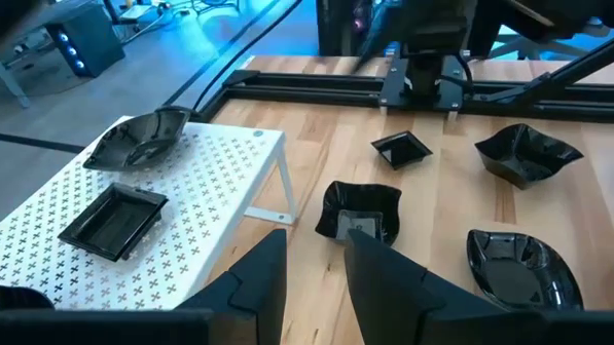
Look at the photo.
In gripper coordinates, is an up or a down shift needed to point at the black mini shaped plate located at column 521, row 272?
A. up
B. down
B

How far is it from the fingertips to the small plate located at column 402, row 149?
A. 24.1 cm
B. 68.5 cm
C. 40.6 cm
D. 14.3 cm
C

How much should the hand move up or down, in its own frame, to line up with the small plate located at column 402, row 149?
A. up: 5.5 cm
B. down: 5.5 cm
B

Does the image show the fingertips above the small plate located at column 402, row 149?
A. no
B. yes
A

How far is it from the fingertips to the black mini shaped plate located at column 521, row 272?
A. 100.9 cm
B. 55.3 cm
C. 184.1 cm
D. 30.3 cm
D

